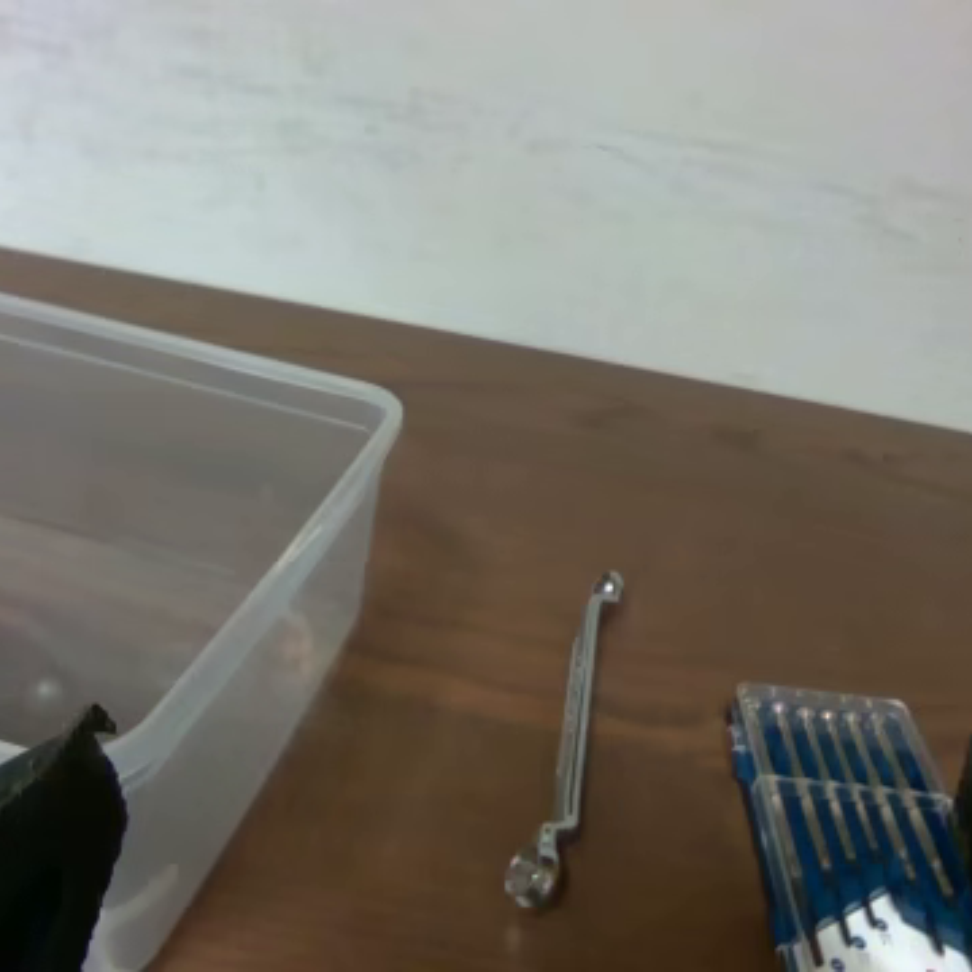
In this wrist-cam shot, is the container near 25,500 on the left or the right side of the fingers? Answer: Left
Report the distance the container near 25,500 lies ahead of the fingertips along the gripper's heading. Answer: 0.270 m
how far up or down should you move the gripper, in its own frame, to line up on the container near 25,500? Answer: Down by 0.094 m
